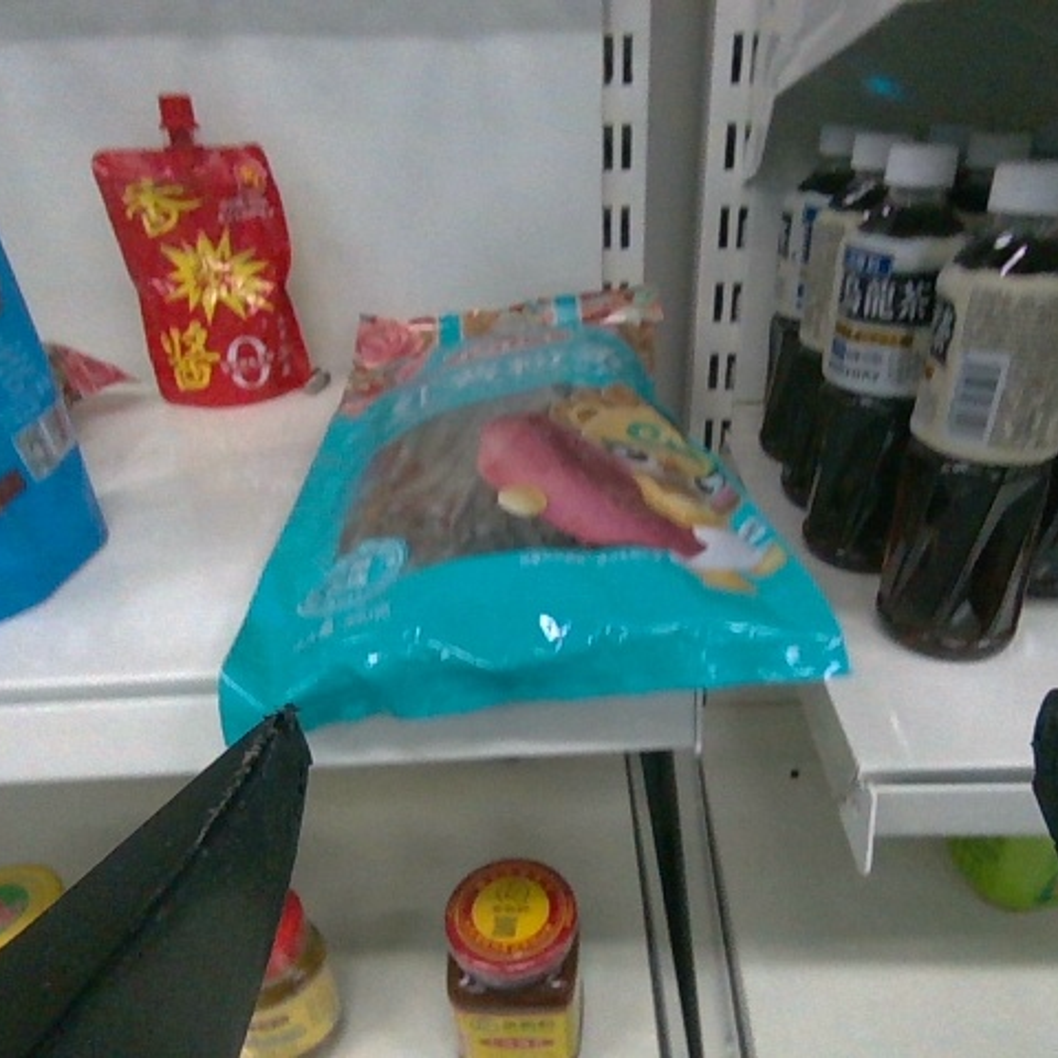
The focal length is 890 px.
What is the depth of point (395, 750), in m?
0.311
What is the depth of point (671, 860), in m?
0.667
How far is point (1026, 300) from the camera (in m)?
0.327
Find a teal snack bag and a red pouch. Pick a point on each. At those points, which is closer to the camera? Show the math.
Teal snack bag: pixel (521, 532), depth: about 32.0 cm
Red pouch: pixel (208, 245), depth: about 52.0 cm
Depths: 32.0 < 52.0
Closer: teal snack bag
